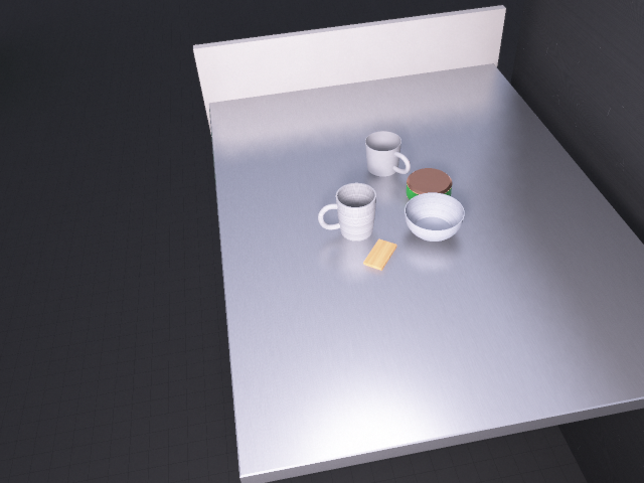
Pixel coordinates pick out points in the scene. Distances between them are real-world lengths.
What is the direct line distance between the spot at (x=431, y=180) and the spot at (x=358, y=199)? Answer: approx. 15 cm
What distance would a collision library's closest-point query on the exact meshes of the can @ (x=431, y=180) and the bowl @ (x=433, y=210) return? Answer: approx. 1 cm
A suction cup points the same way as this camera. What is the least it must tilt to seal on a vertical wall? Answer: approx. 43 deg
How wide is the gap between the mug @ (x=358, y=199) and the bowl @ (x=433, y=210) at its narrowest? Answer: approx. 5 cm
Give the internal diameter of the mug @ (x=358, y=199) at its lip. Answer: approx. 6 cm
